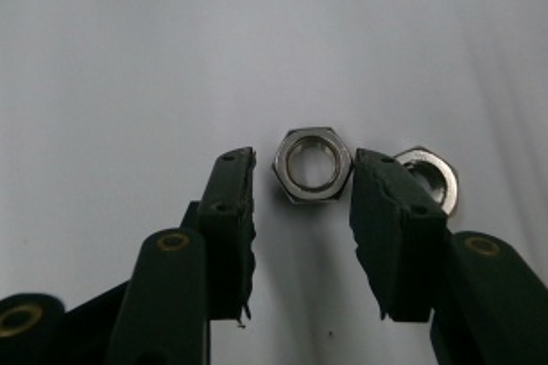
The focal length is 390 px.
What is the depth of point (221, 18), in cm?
13.4
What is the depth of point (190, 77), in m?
0.13
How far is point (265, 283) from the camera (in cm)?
11.8
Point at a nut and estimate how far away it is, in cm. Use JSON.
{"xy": [303, 138], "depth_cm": 9.7}
